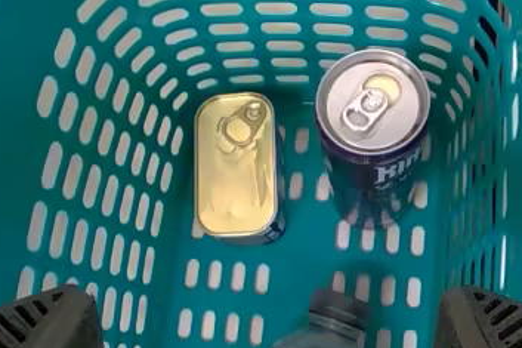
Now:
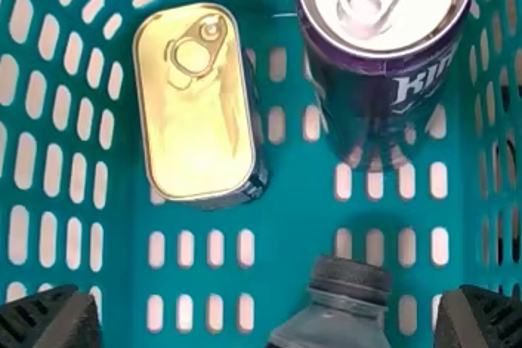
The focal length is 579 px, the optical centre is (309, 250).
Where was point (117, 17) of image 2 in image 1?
[184, 94]
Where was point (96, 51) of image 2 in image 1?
[166, 118]
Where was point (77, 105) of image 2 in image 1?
[148, 158]
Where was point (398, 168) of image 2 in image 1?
[386, 228]
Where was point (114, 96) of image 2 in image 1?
[174, 153]
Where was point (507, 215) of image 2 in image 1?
[459, 270]
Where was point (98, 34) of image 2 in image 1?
[169, 106]
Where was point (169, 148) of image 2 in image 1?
[213, 196]
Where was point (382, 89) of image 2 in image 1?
[369, 172]
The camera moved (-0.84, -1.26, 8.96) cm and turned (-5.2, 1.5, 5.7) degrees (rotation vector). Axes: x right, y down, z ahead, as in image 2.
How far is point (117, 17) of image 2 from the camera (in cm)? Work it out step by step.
Same point in image 1: (184, 94)
Lens distortion: small
With the camera's turn undone = (184, 94) rotated by (5.2, -1.5, -5.7) degrees = (146, 50)
Disparity in y = 50 - 17 = 33 px
Pixels from centre = 50 - 250 = -200 px
Depth = (focal length * move down - pixels from centre * move ahead) / disparity = (579 * (-1.26) - (-200) * 8.96) / 33 = (-729.54 - (-1792)) / 33 = 1062.46 / 33 = 32.2 cm
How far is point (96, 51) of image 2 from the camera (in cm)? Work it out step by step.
Same point in image 1: (166, 118)
Lens distortion: small
With the camera's turn undone = (166, 118) rotated by (5.2, -1.5, -5.7) degrees = (131, 77)
Disparity in x = 131 - 96 = 35 px
Pixels from centre = 131 - 309 = -178 px
Depth = (focal length * move right - pixels from centre * move ahead) / disparity = (579 * (-0.84) - (-178) * 8.96) / 35 = (-486.36 - (-1594.88)) / 35 = 1108.52 / 35 = 31.7 cm
